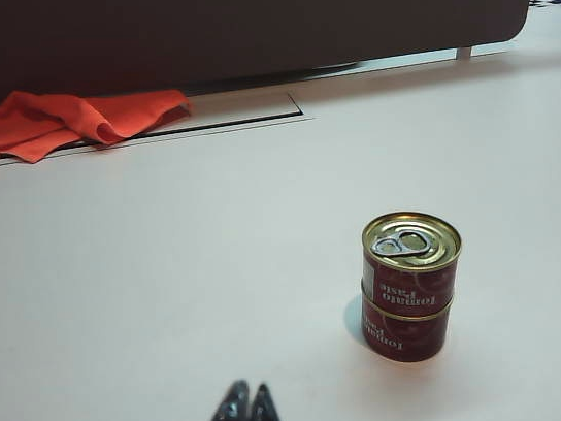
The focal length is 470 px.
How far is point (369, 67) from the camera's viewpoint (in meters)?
0.786

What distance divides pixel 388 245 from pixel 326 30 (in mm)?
525

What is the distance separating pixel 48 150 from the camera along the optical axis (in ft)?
1.882

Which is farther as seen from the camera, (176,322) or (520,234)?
(520,234)

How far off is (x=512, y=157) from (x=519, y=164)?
17 mm

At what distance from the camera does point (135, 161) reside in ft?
1.781

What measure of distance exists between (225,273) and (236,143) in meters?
0.240

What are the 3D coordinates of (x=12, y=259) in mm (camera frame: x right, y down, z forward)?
(-223, 41, 401)

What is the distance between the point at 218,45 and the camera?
2.216 ft

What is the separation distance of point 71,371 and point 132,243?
0.435ft

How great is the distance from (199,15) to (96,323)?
46.8 centimetres

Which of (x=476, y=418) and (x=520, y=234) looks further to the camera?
(x=520, y=234)

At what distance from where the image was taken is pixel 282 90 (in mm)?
717

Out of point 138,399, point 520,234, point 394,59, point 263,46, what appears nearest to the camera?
point 138,399

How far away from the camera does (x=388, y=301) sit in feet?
0.841

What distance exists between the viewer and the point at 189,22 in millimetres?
649

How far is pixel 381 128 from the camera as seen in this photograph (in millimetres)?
571

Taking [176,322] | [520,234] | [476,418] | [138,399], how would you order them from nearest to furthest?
[476,418]
[138,399]
[176,322]
[520,234]

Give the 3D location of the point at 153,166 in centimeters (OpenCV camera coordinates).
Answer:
(-14.2, -4.9, 52.9)

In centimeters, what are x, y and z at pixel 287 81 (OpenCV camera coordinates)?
(1.1, -20.8, 75.5)

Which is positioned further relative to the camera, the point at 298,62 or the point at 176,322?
the point at 298,62

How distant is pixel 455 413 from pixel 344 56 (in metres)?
0.590

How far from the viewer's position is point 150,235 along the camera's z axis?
0.414 metres
